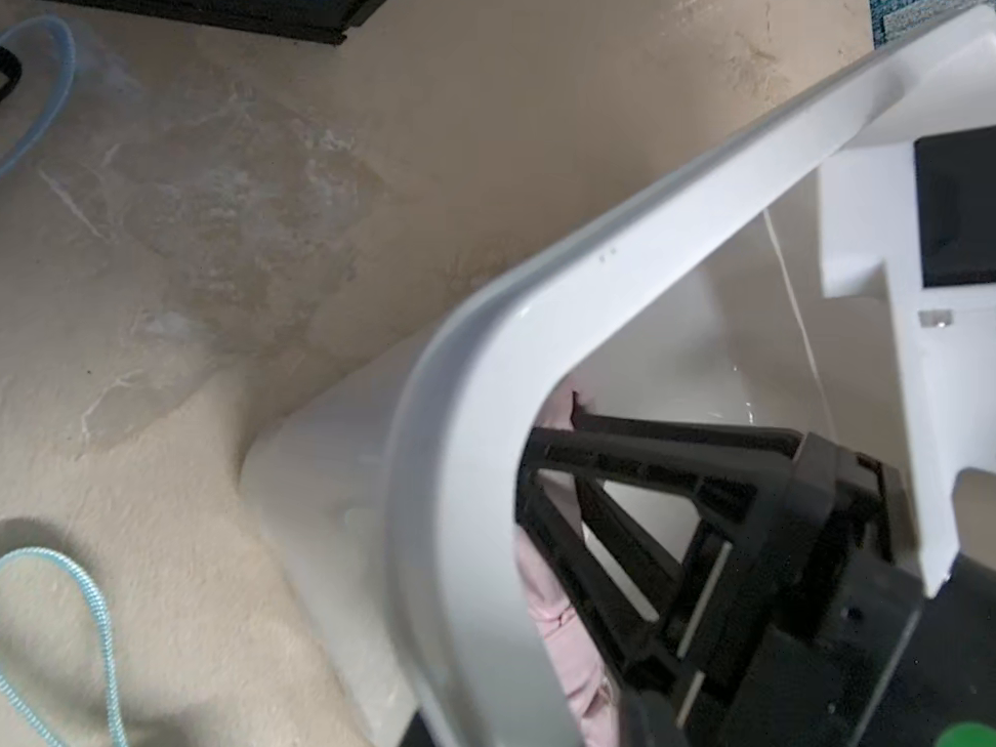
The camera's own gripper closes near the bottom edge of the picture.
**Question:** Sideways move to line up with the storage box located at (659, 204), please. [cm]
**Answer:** 1.9 centimetres to the right.

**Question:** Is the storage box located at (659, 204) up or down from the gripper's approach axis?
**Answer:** Up.

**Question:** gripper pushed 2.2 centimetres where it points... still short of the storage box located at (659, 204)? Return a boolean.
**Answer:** True

